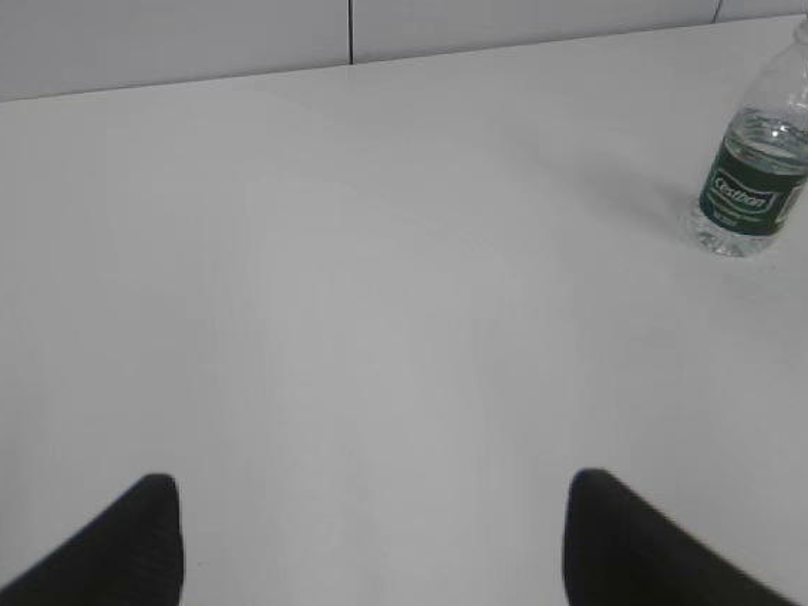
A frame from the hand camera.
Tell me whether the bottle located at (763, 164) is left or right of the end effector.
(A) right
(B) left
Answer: (A) right
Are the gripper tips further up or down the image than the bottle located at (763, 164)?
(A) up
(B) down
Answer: (B) down
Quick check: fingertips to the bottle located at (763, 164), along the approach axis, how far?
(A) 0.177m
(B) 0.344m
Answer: (B) 0.344m
